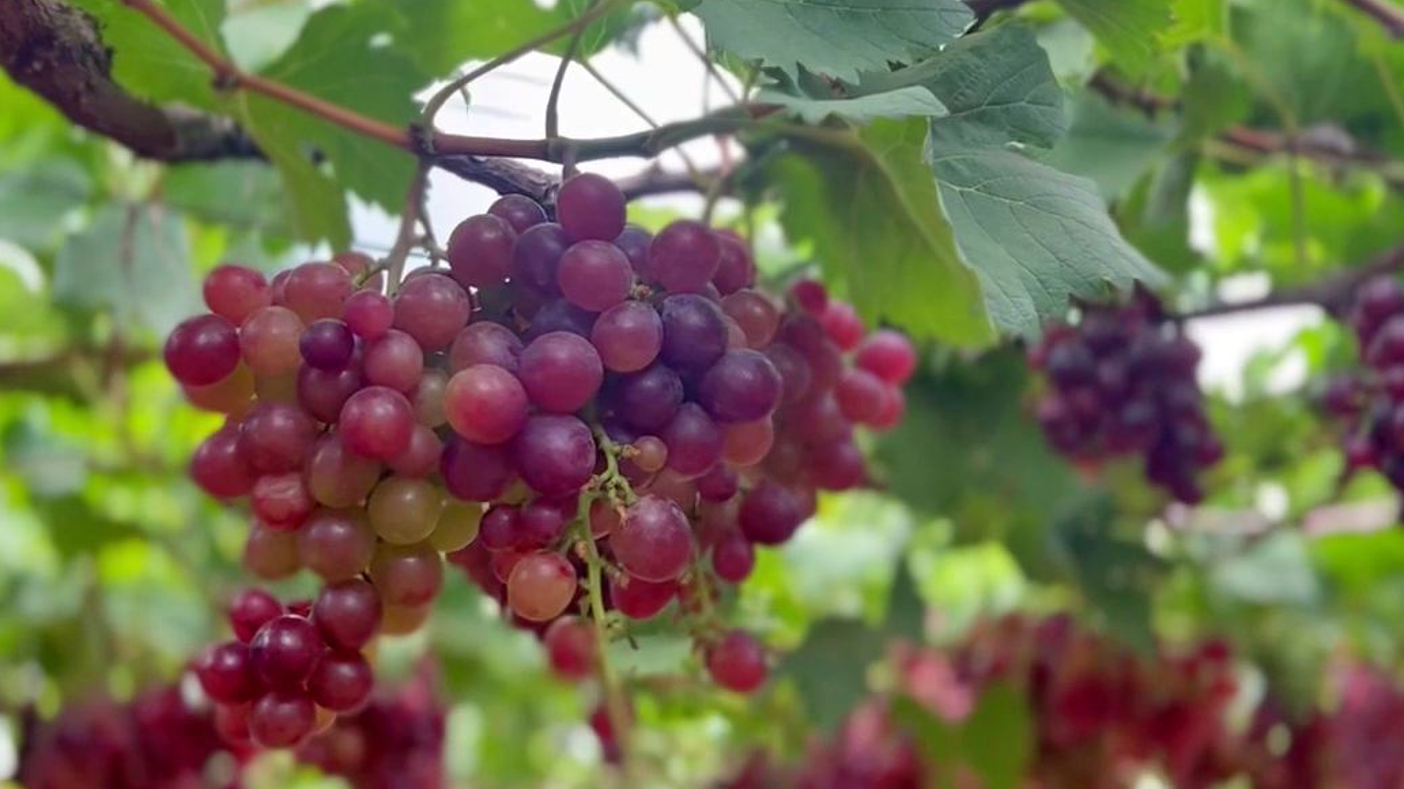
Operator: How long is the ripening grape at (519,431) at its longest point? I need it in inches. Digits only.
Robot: 6.1
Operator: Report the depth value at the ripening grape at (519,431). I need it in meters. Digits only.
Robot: 0.487
